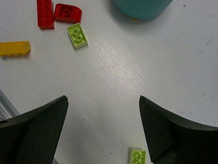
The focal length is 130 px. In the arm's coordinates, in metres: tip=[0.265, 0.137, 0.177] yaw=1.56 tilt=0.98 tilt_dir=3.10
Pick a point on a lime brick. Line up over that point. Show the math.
Lime brick: at (137, 157)
Where the gripper would land: (102, 97)
Gap right in the picture ≈ 0.079 m
Gap up in the picture ≈ -0.133 m
Picture right, in the arm's axes = (cos(yaw), sin(yaw)) = (cos(1.56), sin(1.56)) = (0.011, 1.000)
Picture up, in the arm's axes = (-sin(yaw), cos(yaw)) = (-1.000, 0.011)
Move = gap right × picture right + gap up × picture up = 0.079 × (0.011, 1.000) + (-0.133) × (-1.000, 0.011) = (0.134, 0.078) m
Target = tip + move = (0.265, 0.137) + (0.134, 0.078) = (0.399, 0.215) m
Distance to move = √(0.134² + 0.078²) = 0.155 m
Lined up to begin with (within 0.02 m)? 0.155 ≥ 0.02, so no
